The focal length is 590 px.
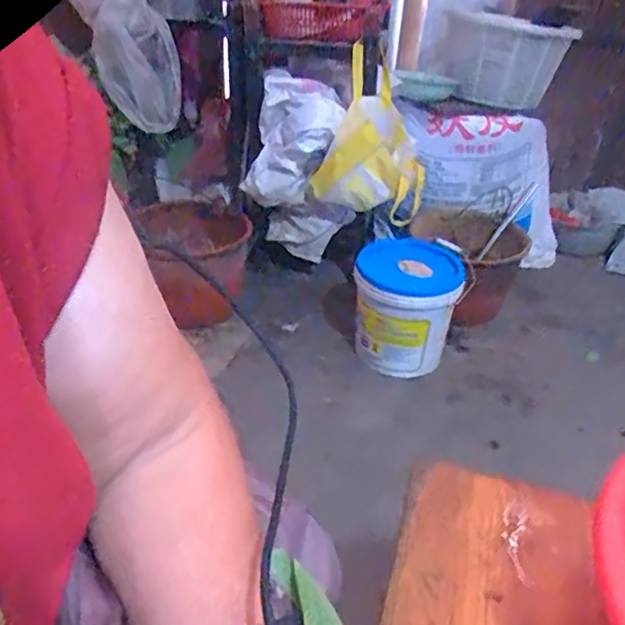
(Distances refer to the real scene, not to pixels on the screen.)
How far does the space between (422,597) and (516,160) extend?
1.225 m

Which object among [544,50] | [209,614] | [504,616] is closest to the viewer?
[209,614]

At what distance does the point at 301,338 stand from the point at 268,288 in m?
0.161

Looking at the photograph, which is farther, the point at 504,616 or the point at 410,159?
the point at 410,159

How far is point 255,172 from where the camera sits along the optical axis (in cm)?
144.7

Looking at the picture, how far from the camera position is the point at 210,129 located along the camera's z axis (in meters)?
1.588

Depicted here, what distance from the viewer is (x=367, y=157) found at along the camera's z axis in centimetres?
133.9

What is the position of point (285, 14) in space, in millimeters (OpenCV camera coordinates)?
(-59, -651, 1285)

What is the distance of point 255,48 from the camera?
137.2cm

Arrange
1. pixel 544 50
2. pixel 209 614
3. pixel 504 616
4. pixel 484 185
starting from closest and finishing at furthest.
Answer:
pixel 209 614 → pixel 504 616 → pixel 544 50 → pixel 484 185

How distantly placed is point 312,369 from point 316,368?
1.3 centimetres

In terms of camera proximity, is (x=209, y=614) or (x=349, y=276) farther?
(x=349, y=276)

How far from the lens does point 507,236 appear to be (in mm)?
1503

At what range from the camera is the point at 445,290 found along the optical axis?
125.6 centimetres

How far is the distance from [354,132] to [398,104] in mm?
171

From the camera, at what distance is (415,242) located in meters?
1.323

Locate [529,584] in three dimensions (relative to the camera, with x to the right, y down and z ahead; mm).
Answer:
(155, 194, 421)

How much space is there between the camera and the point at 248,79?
1.420 metres

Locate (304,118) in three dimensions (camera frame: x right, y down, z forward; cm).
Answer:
(-1.7, -43.8, 133.1)

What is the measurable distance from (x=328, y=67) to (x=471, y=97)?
18.69 inches

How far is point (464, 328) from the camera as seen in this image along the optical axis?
140.6 cm

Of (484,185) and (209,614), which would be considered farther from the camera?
(484,185)

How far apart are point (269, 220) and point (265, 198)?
9.5 centimetres
